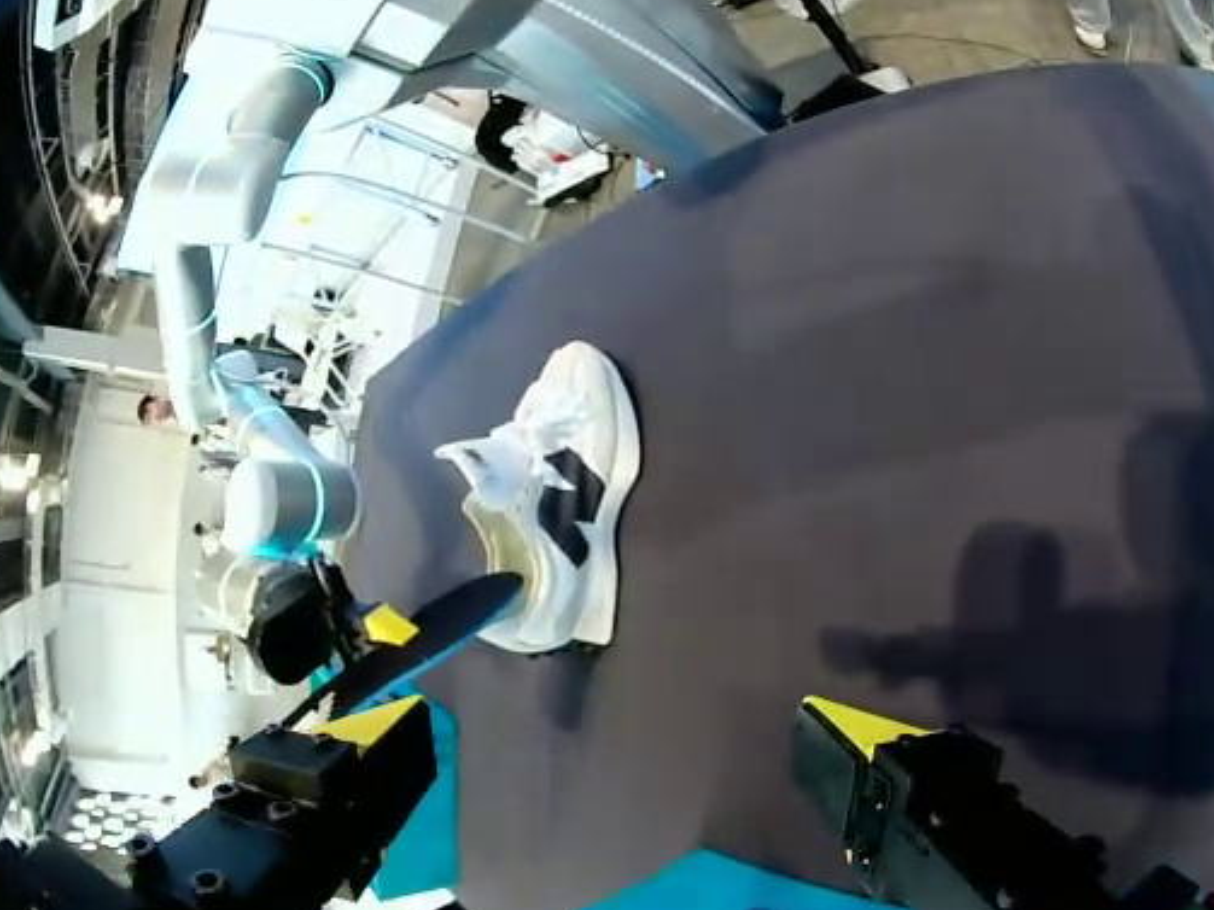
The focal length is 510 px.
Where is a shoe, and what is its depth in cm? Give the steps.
Position in the image: (553, 476)
Edges: (525, 395), (588, 643)
Span in the image = √((588 - 525)² + (643 - 395)²) = 256 px
Real span ≈ 22.6 cm
Depth = focal length · real span / span in the image = 510 · 22.6 / 256 = 45.0 cm
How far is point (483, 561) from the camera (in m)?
0.62
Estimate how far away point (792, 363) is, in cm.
35.5
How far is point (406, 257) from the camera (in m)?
3.17
